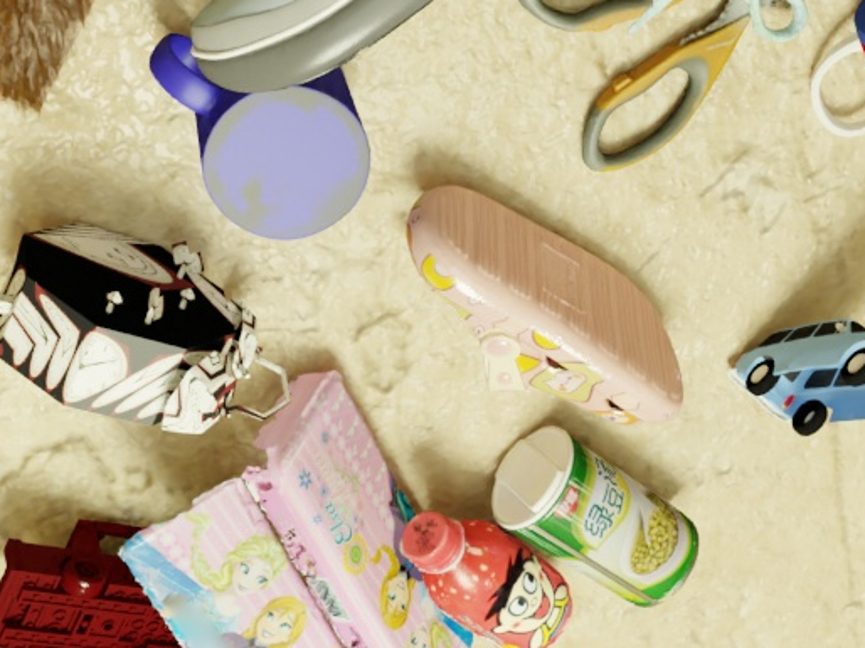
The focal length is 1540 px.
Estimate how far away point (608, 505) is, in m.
0.908
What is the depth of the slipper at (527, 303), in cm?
86.0
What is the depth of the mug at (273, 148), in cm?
75.7
